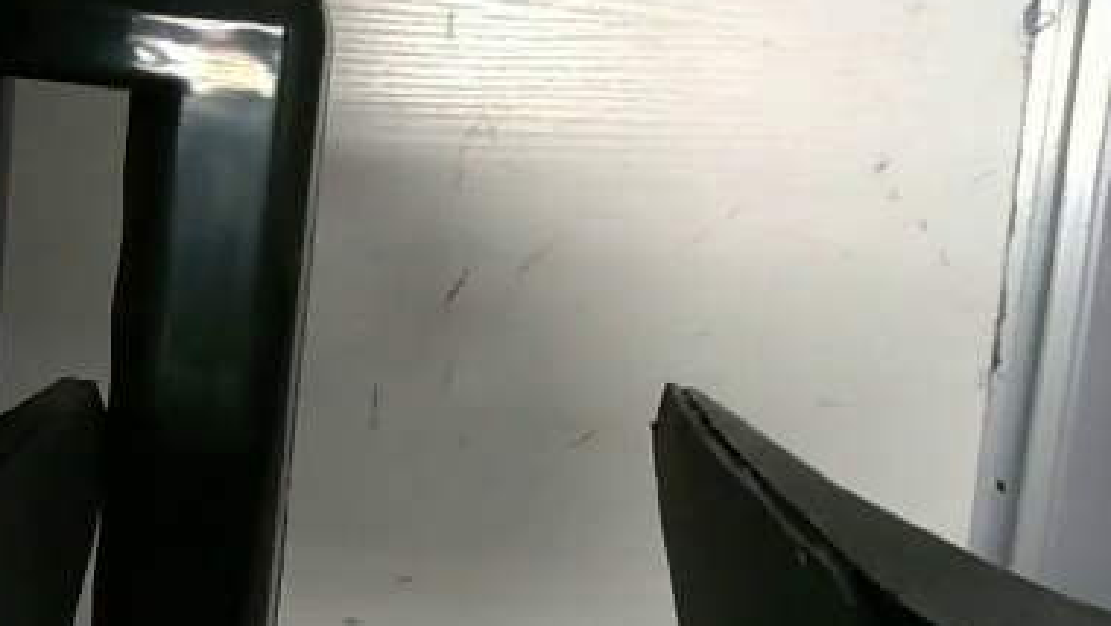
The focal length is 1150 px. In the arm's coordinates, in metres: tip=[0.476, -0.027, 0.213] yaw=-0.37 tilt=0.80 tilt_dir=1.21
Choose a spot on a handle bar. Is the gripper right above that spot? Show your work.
Handle bar: pixel (217, 446)
Going straight down, the gripper lands at: (420, 277)
Gap right in the picture ≈ -0.020 m
Gap up in the picture ≈ -0.003 m
Picture right, in the arm's axes = (cos(yaw), sin(yaw)) = (cos(-0.37), sin(-0.37)) = (0.932, -0.362)
Picture up, in the arm's axes = (-sin(yaw), cos(yaw)) = (0.362, 0.932)
Move = gap right * picture right + gap up * picture up = -0.020 * (0.932, -0.362) + (-0.003) * (0.362, 0.932) = (-0.020, 0.004) m
Target = tip + move = (0.476, -0.027) + (-0.020, 0.004) = (0.456, -0.023) m
Length of the move = sqrt((-0.020)^2 + 0.004^2) = 0.02040 m
Lined up (within 0.02 m)? 0.02040 >= 0.02, so no
